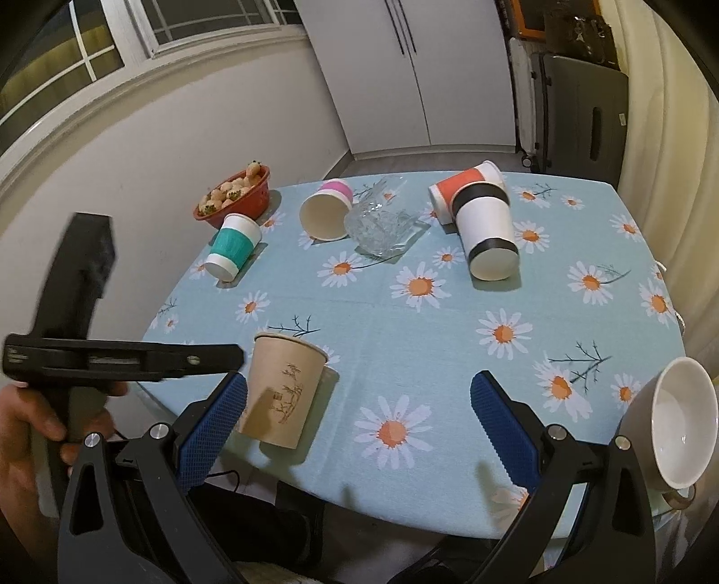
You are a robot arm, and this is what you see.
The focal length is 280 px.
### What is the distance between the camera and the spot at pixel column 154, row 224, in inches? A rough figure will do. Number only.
24

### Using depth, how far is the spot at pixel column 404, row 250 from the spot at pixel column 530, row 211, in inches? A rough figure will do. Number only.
8

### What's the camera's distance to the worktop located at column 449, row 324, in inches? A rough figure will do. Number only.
10

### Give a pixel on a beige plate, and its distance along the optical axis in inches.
no beige plate in this image

